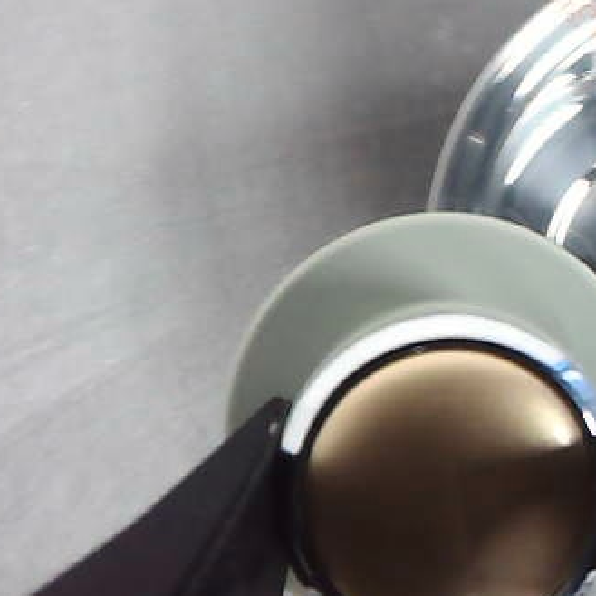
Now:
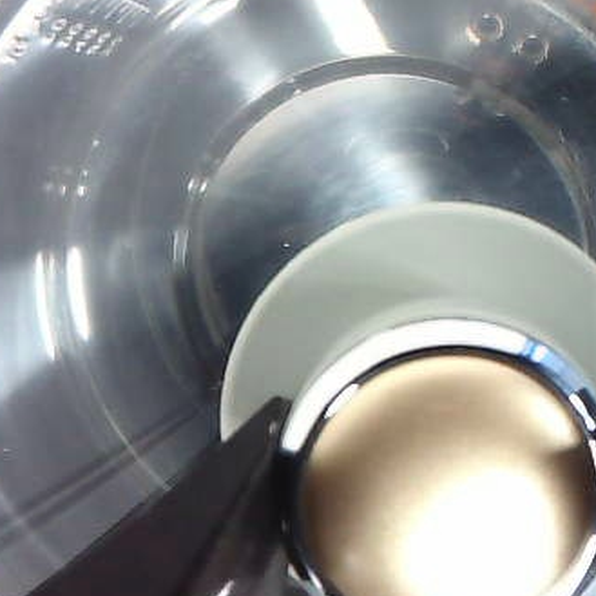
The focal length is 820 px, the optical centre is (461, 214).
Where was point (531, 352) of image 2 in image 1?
moved
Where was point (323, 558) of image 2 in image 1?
on the gripper
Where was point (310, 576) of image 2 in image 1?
on the gripper
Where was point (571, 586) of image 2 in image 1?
on the gripper
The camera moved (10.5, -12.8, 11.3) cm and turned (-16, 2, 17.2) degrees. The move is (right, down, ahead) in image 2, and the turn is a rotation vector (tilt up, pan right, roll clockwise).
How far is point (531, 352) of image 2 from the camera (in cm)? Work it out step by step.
Match in image 1: it moved, so can't triangulate
Depth ~ 8.9 cm
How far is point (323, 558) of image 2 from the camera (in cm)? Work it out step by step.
Match in image 1: it moves with the camera, so can't triangulate
Depth ~ 8.2 cm
